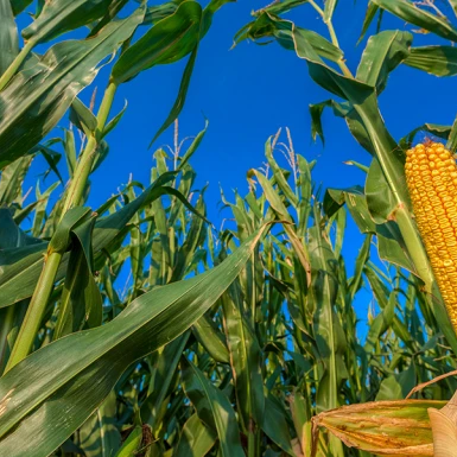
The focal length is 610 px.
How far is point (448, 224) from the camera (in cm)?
57.8
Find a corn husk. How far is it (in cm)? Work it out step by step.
Pixel: (383, 426)
Edges: (313, 423), (430, 429)
Apparent size = sqrt((430 - 313)**2 + (429 - 423)**2) = 117 px
Physical size ~ 10.9 cm
Depth = focal length * physical size / apparent size = 610 * 10.9 / 117 = 56.8 cm
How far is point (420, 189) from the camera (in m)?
0.599
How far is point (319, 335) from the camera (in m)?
0.843
